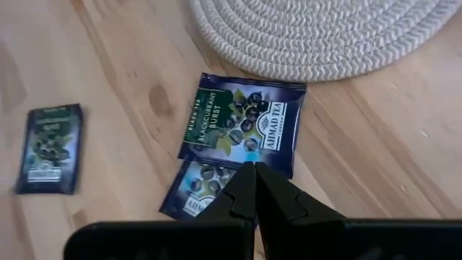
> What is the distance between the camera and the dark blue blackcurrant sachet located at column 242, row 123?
about 6.1 inches
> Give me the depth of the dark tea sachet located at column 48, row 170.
about 7.6 inches
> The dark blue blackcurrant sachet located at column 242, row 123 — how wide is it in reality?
about 2.9 inches
